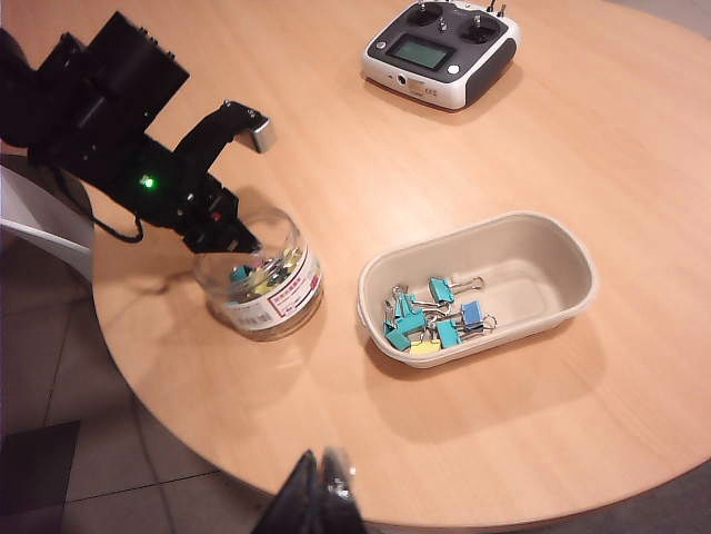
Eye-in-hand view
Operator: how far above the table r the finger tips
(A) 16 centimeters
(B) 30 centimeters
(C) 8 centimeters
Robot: B
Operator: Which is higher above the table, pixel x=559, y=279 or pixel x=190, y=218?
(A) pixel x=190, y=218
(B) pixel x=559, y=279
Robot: A
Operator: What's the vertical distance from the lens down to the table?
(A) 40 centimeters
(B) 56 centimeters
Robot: A
